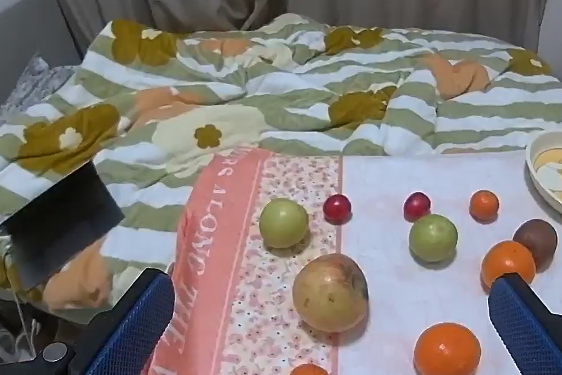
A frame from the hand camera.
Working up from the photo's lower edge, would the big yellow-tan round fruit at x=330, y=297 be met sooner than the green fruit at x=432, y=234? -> yes
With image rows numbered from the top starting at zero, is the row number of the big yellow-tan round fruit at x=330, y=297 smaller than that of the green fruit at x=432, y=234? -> no
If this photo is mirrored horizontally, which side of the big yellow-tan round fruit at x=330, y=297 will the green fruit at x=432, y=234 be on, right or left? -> left
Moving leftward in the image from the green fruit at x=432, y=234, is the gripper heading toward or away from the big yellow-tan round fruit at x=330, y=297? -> toward
